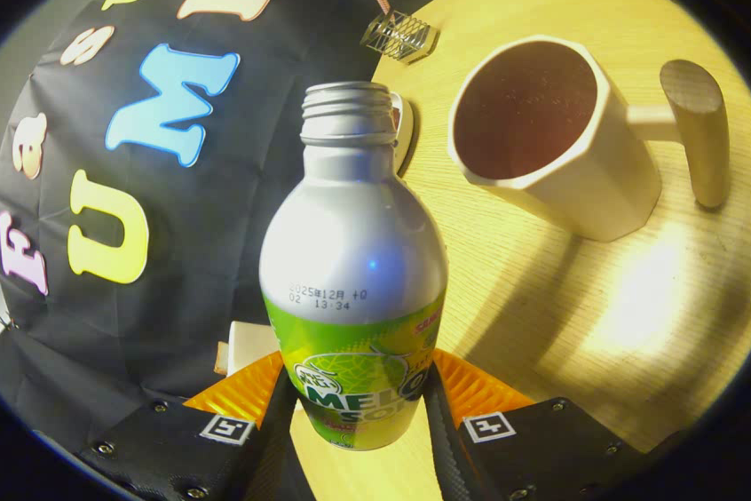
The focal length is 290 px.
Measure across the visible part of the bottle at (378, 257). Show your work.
Actual span ≈ 5.8 cm
Endpoints: (262, 290), (441, 240)
Span in the image = √((441 − 262)² + (290 − 240)²) = 186 px
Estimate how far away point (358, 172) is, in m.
0.079
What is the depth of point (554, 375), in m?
0.135
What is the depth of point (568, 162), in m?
0.068
